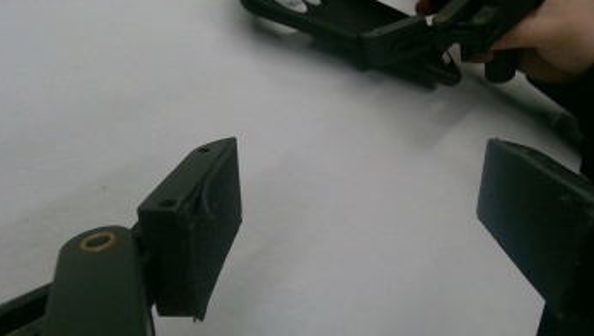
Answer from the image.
Which sits closer to the camera, the point at 246,246 or the point at 367,41, in this frame?
the point at 246,246
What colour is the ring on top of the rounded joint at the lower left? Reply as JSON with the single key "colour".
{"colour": "gold"}
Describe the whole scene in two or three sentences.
Two dark gripper jaws stand open in the foreground over a plain, pale surface. At the top, a flat black object with cut-out holes, resembling a phone case, lies beside another dark gripper-like device. A person's hand is visible at the upper right, next to that device.
Measure the point at 401,89 to the case seen at 302,0, straight line.
4 inches
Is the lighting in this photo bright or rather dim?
Rather dim
Taking depth into account, what's the distance between the point at 246,246 and the point at 132,60?
4 inches
depth from camera for the case seen at 302,0
11 inches
